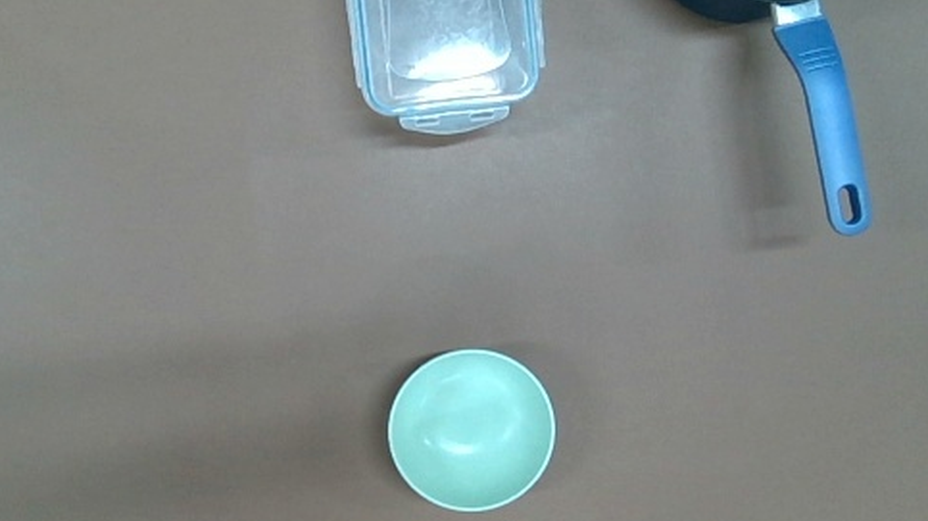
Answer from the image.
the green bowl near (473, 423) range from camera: 642 millimeters
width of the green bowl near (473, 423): 138 millimeters
